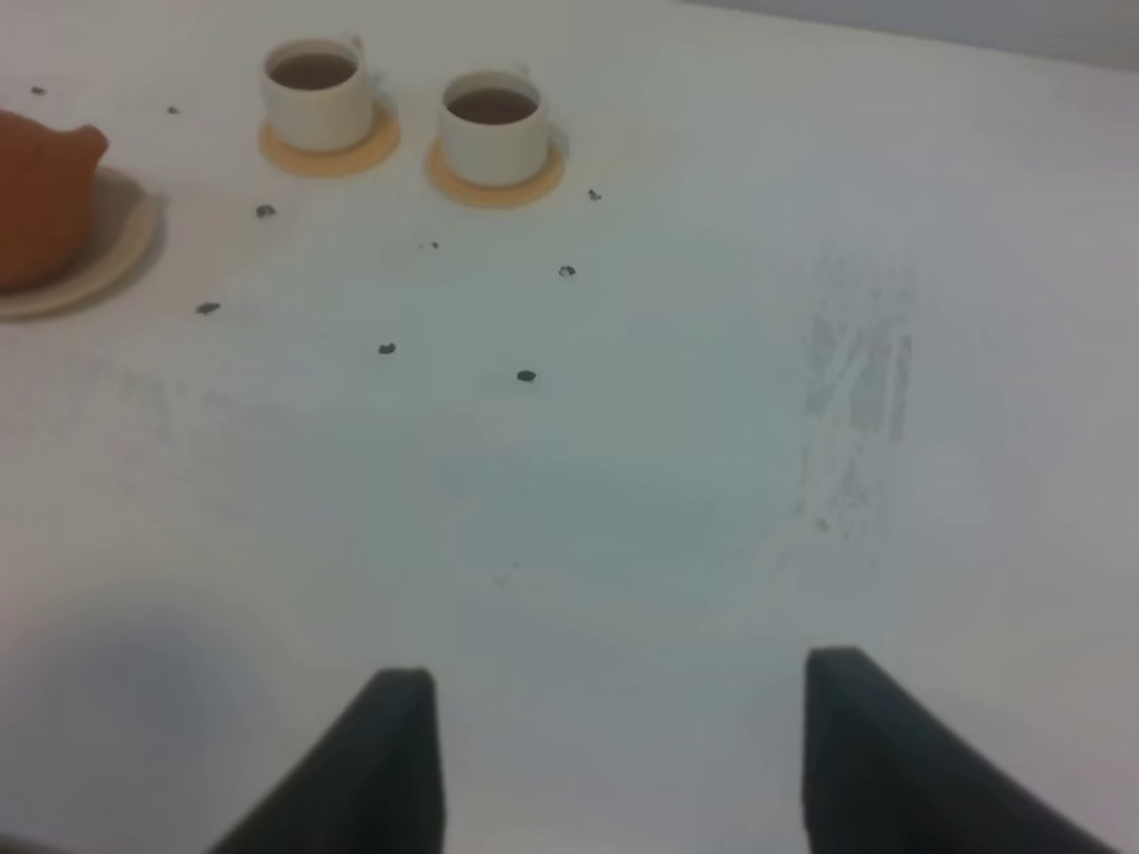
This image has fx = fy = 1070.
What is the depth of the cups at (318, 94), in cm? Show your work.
Physical size ≈ 6.0 cm
Edges: (318, 38), (318, 153)
Apparent size = 153 - 38 = 115 px
Depth = focal length * physical size / apparent size = 1070 * 6.0 / 115 = 55.8 cm
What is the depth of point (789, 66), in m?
0.645
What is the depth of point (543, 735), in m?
0.367
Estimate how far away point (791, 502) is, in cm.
43.3
